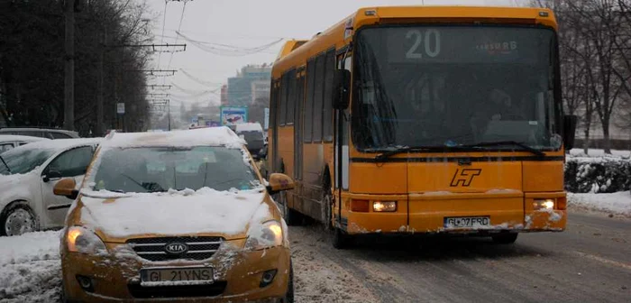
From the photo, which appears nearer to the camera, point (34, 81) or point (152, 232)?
point (152, 232)

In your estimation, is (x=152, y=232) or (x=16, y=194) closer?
(x=152, y=232)

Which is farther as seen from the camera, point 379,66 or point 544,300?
point 379,66

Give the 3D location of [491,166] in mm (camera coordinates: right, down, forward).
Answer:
(2192, 185, 10477)

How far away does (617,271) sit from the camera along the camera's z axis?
9.51 m

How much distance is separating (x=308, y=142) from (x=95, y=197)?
6341 mm

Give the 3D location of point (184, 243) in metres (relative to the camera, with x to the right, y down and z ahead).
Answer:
(-1.02, 0.72, 6.54)

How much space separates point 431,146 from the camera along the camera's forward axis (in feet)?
34.3

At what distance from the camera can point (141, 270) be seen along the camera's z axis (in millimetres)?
6422

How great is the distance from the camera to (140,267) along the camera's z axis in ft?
21.1

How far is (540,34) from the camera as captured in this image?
10.8 metres

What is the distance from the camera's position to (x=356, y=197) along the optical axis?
1048 centimetres

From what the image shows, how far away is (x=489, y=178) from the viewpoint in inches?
413

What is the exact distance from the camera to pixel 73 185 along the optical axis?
27.1ft

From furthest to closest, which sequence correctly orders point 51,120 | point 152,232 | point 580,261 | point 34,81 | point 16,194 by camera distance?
point 51,120
point 34,81
point 16,194
point 580,261
point 152,232

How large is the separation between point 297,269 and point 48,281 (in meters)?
2.80

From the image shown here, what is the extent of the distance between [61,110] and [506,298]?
48.6 metres

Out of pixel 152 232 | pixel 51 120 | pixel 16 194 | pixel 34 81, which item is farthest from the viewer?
pixel 51 120

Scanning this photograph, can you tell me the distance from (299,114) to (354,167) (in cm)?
410

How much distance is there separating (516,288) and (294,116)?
7.13 metres

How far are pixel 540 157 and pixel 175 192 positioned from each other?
5.05 m

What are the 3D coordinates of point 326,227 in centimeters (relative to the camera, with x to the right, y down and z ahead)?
(17, 112, 1244)

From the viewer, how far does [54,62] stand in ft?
138
